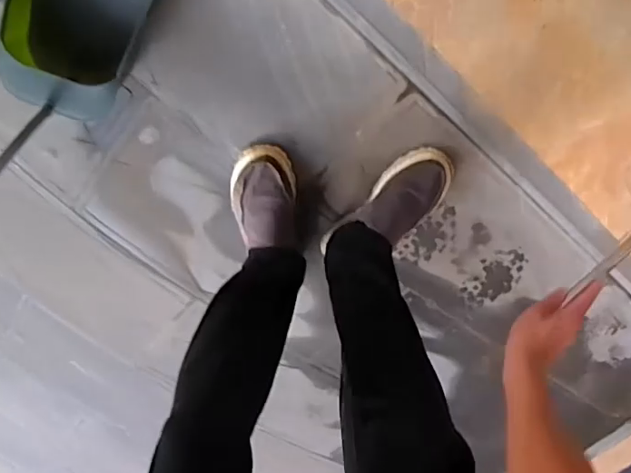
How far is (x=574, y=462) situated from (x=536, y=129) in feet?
1.707

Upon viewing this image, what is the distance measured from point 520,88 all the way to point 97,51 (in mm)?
643

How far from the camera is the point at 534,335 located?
0.620 metres

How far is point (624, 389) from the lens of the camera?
127.4 cm

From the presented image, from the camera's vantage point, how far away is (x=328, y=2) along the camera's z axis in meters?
0.728

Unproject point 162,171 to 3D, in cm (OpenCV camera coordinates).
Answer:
(-26.3, -10.1, 92.1)

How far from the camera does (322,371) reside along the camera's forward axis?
1.213m

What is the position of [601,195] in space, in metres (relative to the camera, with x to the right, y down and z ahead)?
(0.495, -0.066, 0.877)

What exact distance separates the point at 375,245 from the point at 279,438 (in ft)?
2.725

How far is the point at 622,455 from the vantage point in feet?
4.820

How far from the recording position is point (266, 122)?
33.57 inches

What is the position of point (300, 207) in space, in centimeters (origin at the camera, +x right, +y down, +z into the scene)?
(-2.4, -4.7, 92.3)

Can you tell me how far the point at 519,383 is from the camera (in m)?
0.595

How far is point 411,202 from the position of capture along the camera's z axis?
0.880m

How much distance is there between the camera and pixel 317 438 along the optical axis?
139.9 centimetres
